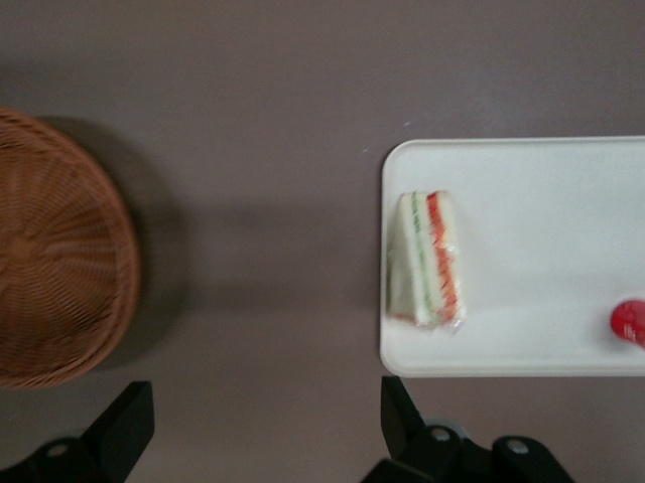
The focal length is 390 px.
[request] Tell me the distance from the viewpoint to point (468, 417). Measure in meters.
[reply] About 0.468 meters
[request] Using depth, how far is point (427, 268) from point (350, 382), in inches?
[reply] About 7.4 inches
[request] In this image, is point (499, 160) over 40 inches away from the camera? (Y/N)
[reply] N
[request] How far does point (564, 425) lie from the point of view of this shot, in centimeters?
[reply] About 46.5 centimeters
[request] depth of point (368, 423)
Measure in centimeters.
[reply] About 47.5 centimeters
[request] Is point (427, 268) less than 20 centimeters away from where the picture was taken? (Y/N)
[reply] N
